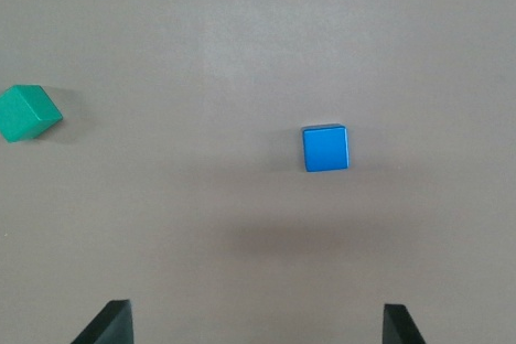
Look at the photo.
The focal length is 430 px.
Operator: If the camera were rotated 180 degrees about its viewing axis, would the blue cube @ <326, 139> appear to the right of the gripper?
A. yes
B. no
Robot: B
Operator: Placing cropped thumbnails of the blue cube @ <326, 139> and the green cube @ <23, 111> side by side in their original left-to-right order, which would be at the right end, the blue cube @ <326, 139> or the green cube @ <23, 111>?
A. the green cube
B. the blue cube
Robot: B
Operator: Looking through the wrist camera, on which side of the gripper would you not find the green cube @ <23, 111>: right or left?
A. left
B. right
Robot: B
